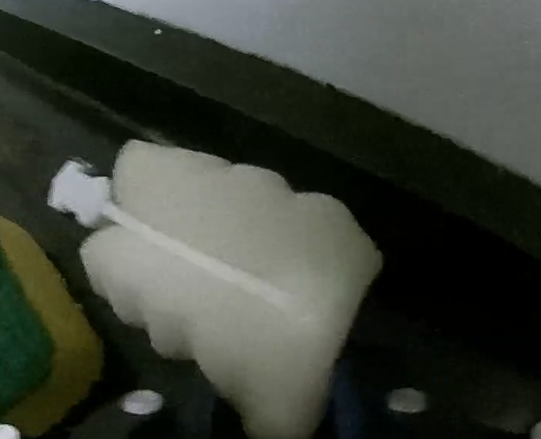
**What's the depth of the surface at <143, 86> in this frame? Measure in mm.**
About 145 mm.

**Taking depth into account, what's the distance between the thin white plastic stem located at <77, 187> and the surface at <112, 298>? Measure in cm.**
About 3.3 cm.

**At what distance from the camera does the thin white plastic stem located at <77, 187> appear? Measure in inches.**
About 4.9 in.

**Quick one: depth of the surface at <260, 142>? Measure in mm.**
About 126 mm.

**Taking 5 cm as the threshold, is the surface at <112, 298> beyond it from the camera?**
Yep.

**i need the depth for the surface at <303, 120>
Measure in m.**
About 0.116 m.

